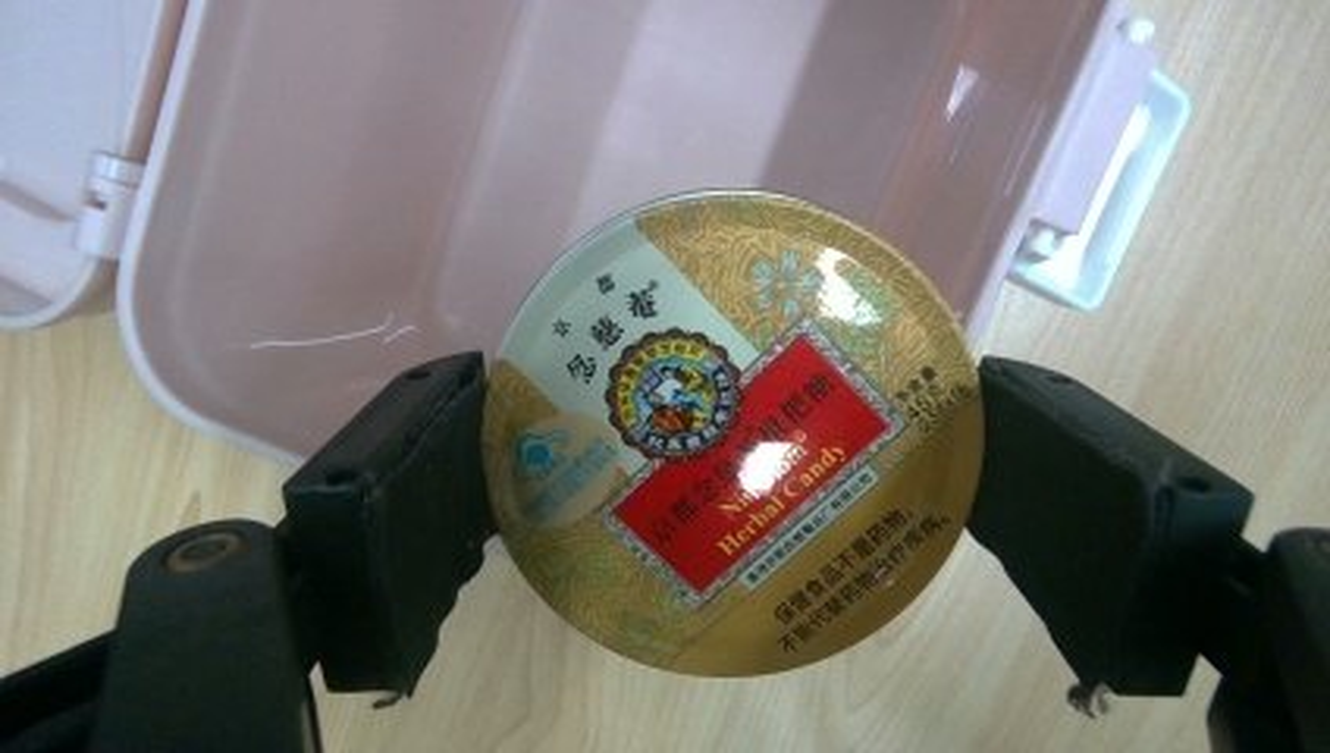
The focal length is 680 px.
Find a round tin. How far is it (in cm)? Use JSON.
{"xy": [732, 437], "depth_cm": 8.7}
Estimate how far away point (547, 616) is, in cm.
27.0
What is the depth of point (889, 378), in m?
0.09
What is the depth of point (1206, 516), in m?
0.06
